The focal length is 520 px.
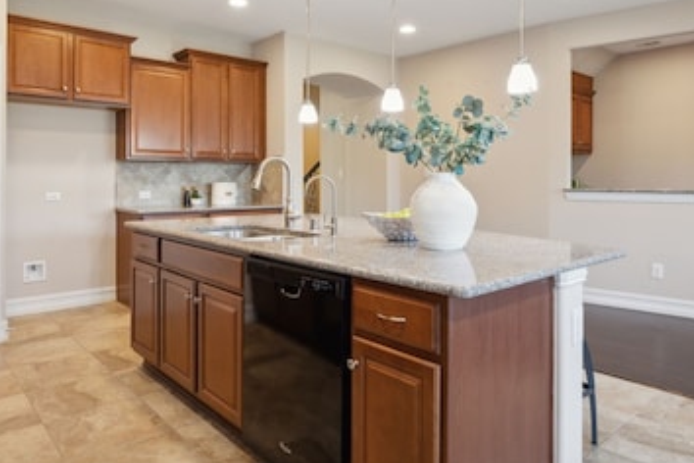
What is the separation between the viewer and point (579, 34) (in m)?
4.78

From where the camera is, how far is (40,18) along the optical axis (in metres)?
4.09

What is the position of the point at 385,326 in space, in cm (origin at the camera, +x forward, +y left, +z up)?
(159, -11, -28)

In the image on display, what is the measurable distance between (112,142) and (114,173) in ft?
0.94

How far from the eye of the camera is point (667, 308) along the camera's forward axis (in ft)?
15.0

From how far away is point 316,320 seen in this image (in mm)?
1819

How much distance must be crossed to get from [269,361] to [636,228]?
12.8 ft

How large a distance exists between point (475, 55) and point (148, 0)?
11.1 feet

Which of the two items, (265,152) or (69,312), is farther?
(265,152)

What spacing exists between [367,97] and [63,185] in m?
3.83

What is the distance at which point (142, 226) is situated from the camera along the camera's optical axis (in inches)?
117

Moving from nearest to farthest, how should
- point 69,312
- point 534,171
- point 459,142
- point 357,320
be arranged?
point 357,320 < point 459,142 < point 69,312 < point 534,171

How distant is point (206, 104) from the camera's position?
495cm

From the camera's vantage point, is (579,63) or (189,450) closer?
(189,450)

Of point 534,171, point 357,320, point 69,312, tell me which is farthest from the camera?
point 534,171

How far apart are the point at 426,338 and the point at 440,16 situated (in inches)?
162

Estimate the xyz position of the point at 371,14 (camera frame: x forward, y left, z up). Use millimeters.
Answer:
(4753, -228, 2043)

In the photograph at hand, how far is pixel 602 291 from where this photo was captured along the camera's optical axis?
4968 millimetres

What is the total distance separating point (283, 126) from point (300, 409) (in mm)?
3709

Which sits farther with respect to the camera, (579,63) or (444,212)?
(579,63)

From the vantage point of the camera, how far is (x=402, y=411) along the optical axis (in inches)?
61.3

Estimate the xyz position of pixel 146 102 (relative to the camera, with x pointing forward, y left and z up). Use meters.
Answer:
(4.56, 1.80, 1.16)

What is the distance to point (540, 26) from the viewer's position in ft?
16.4
